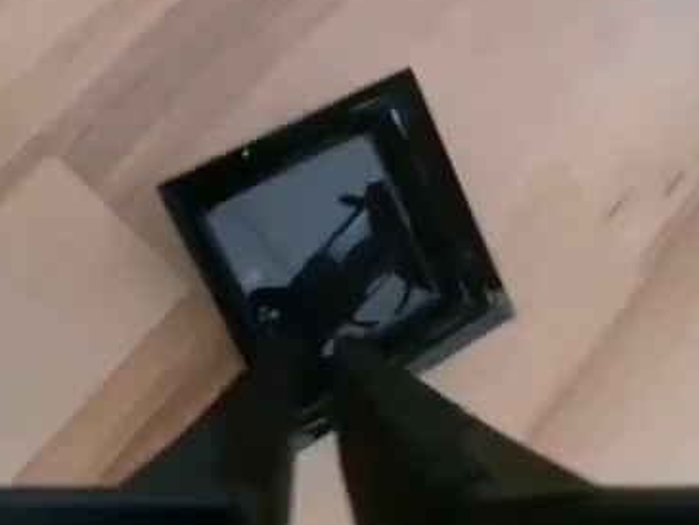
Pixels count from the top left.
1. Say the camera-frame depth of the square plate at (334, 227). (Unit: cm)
13.3 cm.
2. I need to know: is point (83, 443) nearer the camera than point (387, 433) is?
No.
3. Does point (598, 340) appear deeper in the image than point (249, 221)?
Yes.
